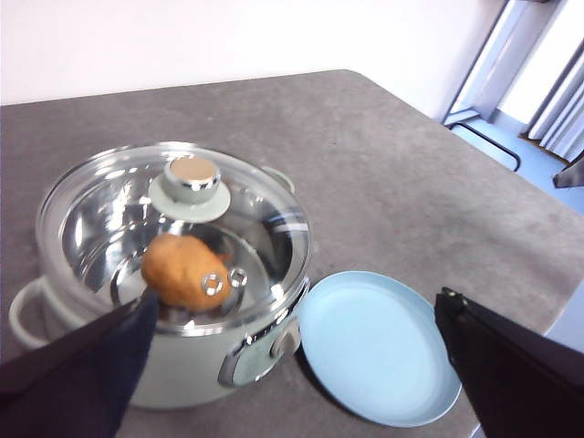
the move, not forward, that aims the claw at the steamer in metres? left: 0.092 / down: 0.161
Distance the end effector must still advance to draw even with the orange-brown potato in metres? Leave out the unit. 0.225
Compute the distance along the gripper's forward axis from the finger tips to the steamer. I need it in metres. Leave out the unit. 0.154
Tell me the sideways distance I'd have to cover to line up with the orange-brown potato. I need it in metres. left: 0.105
